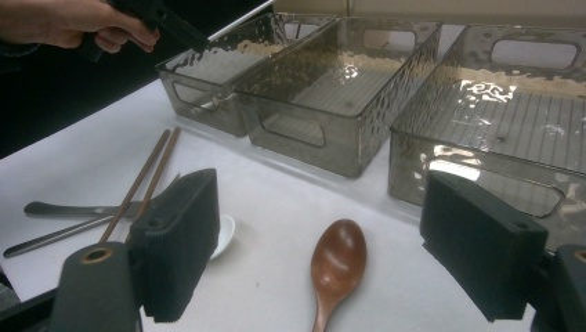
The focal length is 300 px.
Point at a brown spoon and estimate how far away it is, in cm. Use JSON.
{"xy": [336, 266], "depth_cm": 22.4}
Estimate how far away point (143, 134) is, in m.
0.440
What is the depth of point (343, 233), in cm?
23.8
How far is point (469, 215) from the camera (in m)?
0.075
